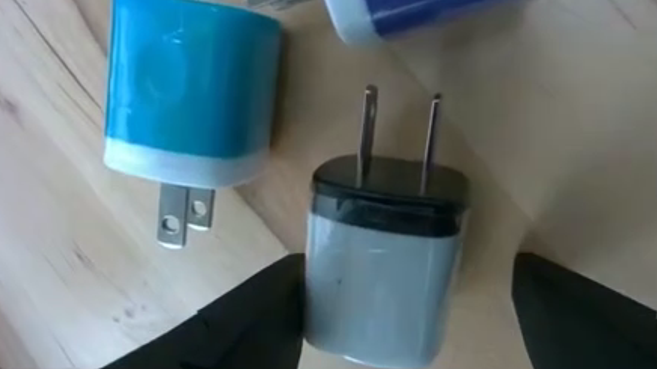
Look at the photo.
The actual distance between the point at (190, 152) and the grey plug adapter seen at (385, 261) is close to 0.04 metres.
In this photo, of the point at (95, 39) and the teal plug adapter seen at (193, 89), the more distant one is the point at (95, 39).
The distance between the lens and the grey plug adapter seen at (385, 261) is 0.08 metres.
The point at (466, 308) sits 0.11 metres from the camera.
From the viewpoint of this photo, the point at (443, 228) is 0.08 metres away.
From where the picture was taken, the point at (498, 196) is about 0.10 metres away.
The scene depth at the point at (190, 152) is 0.09 metres.
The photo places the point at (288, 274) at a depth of 0.09 metres.
